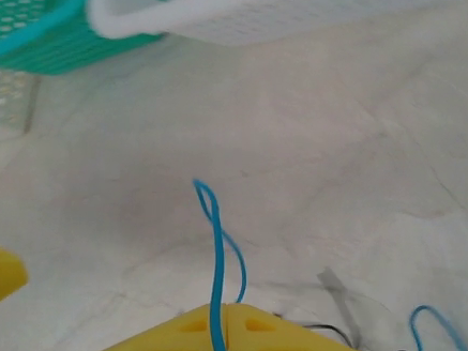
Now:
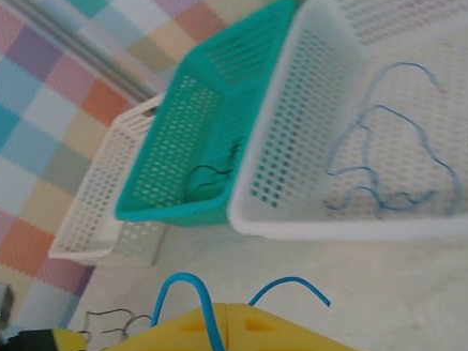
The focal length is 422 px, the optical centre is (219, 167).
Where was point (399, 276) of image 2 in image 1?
[353, 71]
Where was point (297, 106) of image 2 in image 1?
out of view
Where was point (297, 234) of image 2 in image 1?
[194, 12]
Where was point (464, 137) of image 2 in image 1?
out of view
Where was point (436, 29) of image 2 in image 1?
out of view
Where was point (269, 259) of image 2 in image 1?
[170, 90]
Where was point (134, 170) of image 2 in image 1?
out of view
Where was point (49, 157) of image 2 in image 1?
out of view
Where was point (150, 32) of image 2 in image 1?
out of view
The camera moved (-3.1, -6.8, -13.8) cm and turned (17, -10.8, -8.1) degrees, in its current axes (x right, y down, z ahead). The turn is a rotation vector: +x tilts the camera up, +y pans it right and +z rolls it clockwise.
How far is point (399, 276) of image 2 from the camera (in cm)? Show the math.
In image 1: (353, 71)
Lens distortion: small
With the camera's turn undone = (353, 71) rotated by (-17, 10.8, 8.1) degrees = (449, 222)
Shift in y = 222 - 276 = -54 px
Pixels from centre = 222 - 167 = 55 px
Depth = (focal length * move down - pixels from centre * move ahead) / shift = (422 * (-6.8) - 55 * (-13.8)) / (-54) = (-2869.6 - (-759)) / (-54) = -2110.6 / (-54) = 39.1 cm
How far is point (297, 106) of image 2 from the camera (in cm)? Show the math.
In image 1: out of view, so can't triangulate
Estimated depth ~ 51.8 cm
